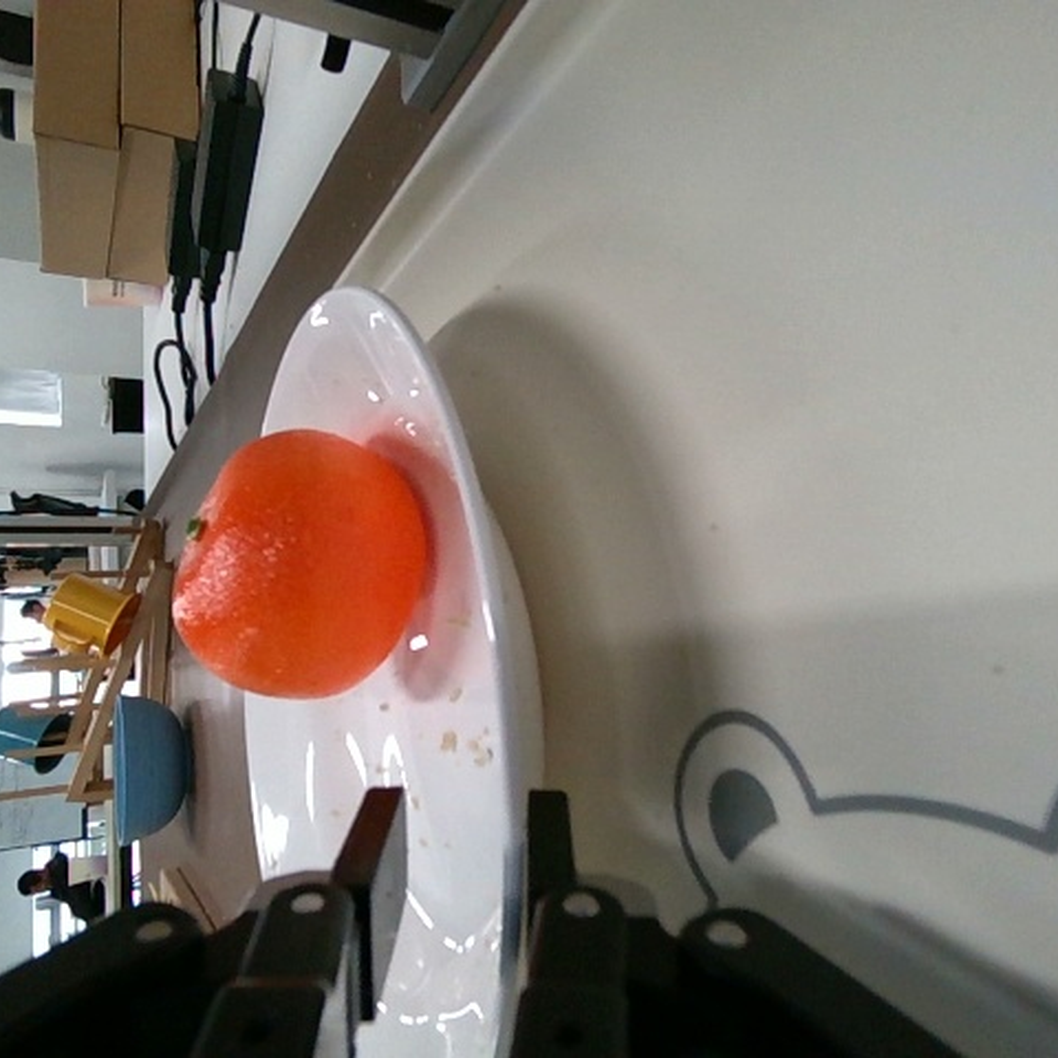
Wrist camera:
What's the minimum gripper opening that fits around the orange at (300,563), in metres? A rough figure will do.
0.06
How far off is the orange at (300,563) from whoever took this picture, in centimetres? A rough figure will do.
21
